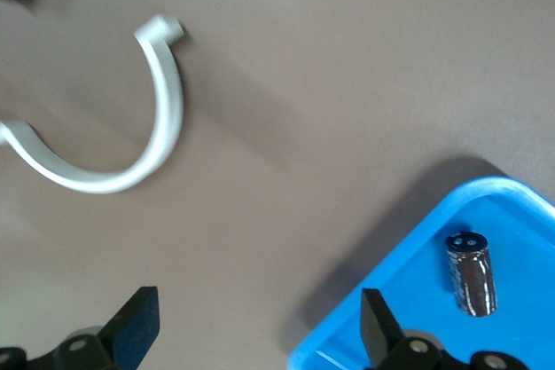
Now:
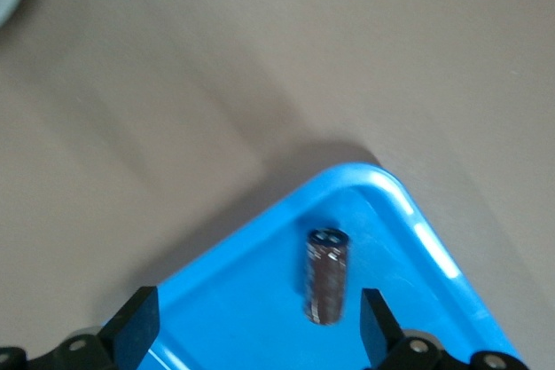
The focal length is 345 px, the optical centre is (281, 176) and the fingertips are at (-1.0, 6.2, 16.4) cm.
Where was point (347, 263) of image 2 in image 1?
[489, 260]
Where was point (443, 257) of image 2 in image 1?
out of view
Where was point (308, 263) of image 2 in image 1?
[454, 267]
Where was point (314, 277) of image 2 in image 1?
[461, 278]
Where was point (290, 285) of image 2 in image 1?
[441, 287]
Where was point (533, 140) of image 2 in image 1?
out of view
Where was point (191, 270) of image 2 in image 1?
[358, 295]
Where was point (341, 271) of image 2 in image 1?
[485, 268]
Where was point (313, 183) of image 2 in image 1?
[442, 205]
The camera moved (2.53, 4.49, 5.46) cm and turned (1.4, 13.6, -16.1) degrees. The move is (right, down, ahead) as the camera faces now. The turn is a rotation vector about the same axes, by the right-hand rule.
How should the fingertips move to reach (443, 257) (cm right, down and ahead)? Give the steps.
Same point in image 1: out of view, so can't triangulate
Depth ≈ 21.7 cm
Right of the camera = (x - centre x) · depth / focal length = (443 - 281) · 21.7 / 345 = 10.2 cm
Down from the camera = (y - centre y) · depth / focal length = (257 - 176) · 21.7 / 345 = 5.1 cm
From the fingertips = (right, down, depth) - fingertips = (10.2, 5.1, 21.7) - (-1.0, 6.2, 16.4) = (11.2, -1.1, 5.3) cm
Would the fingertips close on that exact spot? no
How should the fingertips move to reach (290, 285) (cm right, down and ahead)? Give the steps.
Same point in image 1: (441, 287)
Lens distortion: small
Without the rotation = (441, 287) rotated by (-1.4, -13.6, 16.1) degrees = (317, 316)
Disparity in y = 316 - 285 = 31 px
Pixels from centre = 316 - 176 = 140 px
Depth = (focal length · move down - pixels from centre · move ahead) / disparity = (345 · 4.49 - 140 · 5.46) / 31 = (1549.05 - 764.4) / 31 = 784.65 / 31 = 25.3 cm
Right of the camera = (x - centre x) · depth / focal length = (290 - 281) · 25.3 / 345 = 0.7 cm
Down from the camera = (y - centre y) · depth / focal length = (285 - 176) · 25.3 / 345 = 8.0 cm
From the fingertips = (right, down, depth) - fingertips = (0.7, 8.0, 25.3) - (-1.0, 6.2, 16.4) = (1.7, 1.8, 8.9) cm
Would the fingertips close on that exact spot? no
